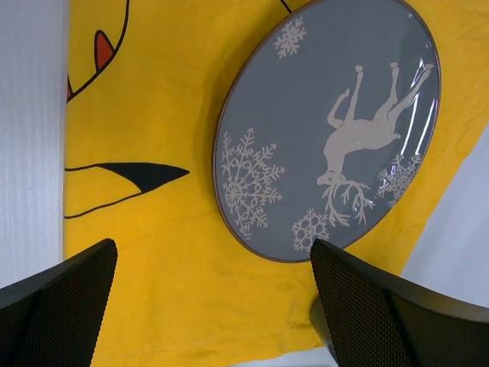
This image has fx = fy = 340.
(1) Based on this wrist cam shot, is the yellow cloth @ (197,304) left of where the TCP is now?
[A] No
[B] Yes
Solution: B
(2) Align with the plate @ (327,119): left or right?
[A] right
[B] left
Solution: A
(3) Approach-axis distance from fingertips to the yellow cloth, please.
[A] 8.7 centimeters
[B] 4.3 centimeters
Solution: B
(4) Forward distance along the tool axis, fingertips to the plate?
[A] 6.3 centimeters
[B] 30.0 centimeters
[C] 2.9 centimeters
[D] 13.7 centimeters
Solution: D
